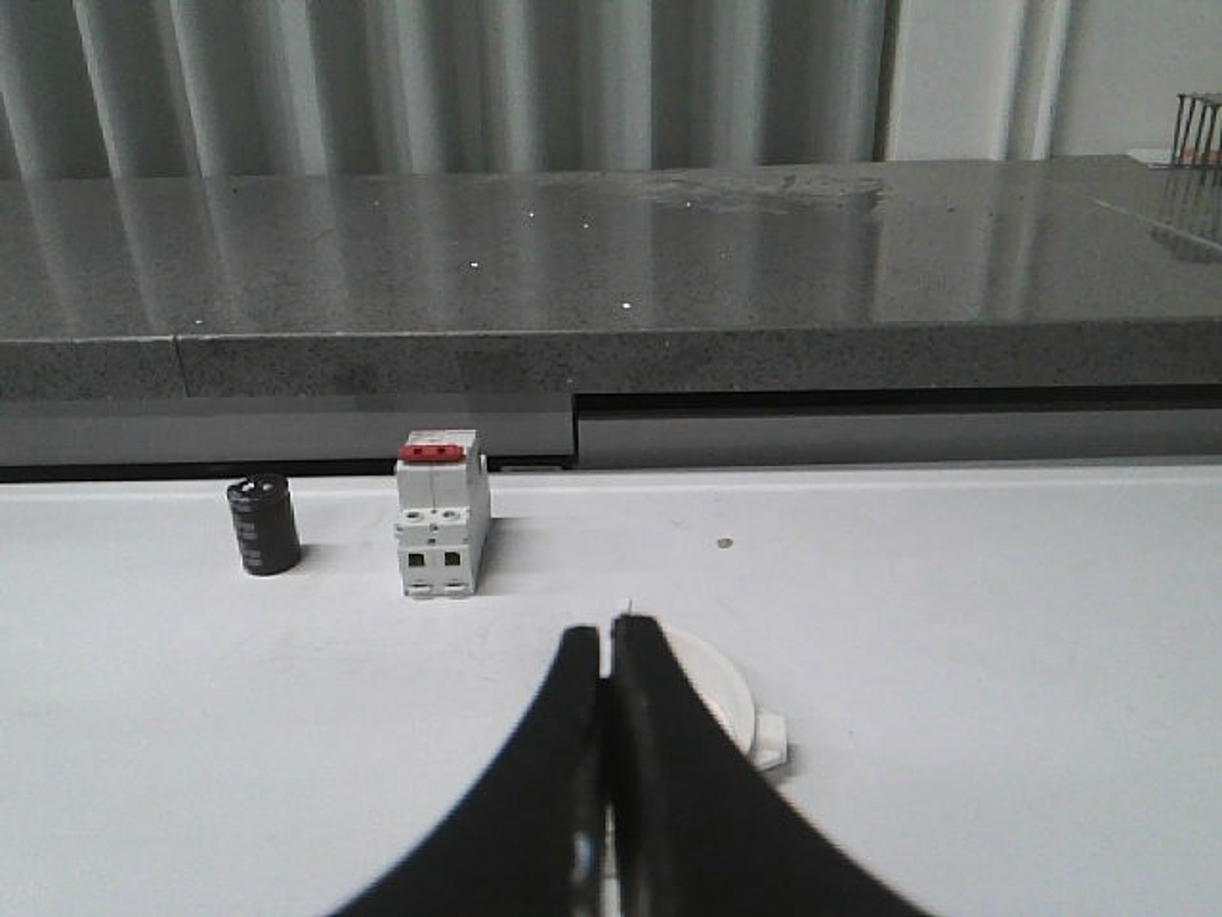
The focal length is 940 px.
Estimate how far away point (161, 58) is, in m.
1.03
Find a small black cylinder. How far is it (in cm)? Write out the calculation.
Position in the image: (260, 505)
Edges: (254, 474), (273, 574)
Apparent span = √((273 − 254)² + (574 − 474)²) = 102 px
Physical span ≈ 5.3 cm
Depth = focal length × physical span / apparent span = 940 × 5.3 / 102 = 48.8 cm
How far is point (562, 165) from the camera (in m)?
1.05
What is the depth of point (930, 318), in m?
0.55
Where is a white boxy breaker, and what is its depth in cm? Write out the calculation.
Position in the image: (443, 520)
Edges: (442, 430), (442, 595)
Apparent span = 595 − 430 = 165 px
Physical span ≈ 8.3 cm
Depth = focal length × physical span / apparent span = 940 × 8.3 / 165 = 47.3 cm
